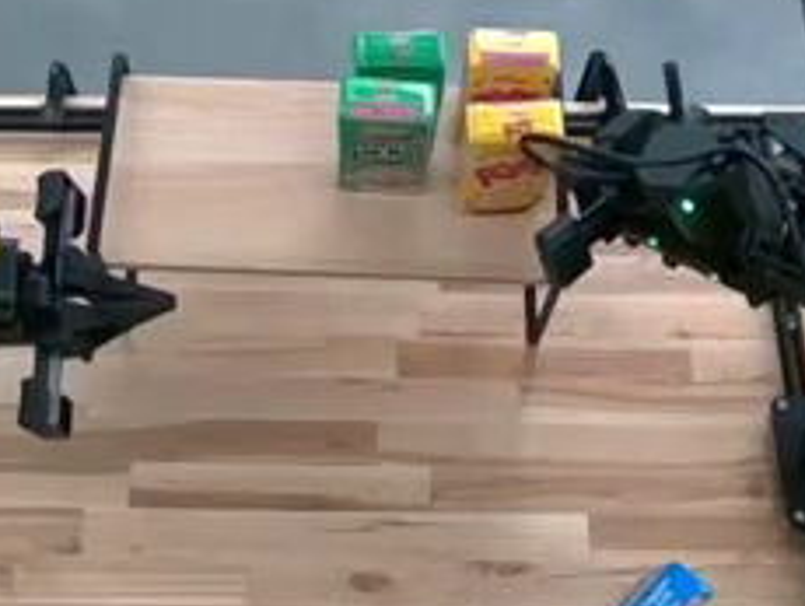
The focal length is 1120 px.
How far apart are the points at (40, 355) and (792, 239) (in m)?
0.519
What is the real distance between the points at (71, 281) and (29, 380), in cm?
7.1
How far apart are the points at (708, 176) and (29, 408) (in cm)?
46.9
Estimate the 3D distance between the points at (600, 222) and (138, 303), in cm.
36.5
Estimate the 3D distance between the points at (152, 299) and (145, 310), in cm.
0.9
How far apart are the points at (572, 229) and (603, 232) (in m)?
0.040
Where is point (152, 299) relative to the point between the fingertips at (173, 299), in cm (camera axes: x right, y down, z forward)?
-1.4, 0.0, -0.6
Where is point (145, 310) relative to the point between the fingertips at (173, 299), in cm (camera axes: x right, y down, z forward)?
-1.8, 0.7, -0.8
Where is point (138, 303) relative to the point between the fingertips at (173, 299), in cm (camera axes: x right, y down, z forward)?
-2.3, 0.2, -0.7
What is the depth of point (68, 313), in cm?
74.3
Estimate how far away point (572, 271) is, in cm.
86.5
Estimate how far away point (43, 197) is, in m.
0.763
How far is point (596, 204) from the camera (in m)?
0.869
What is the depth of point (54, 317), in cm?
75.0
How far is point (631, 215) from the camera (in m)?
0.852
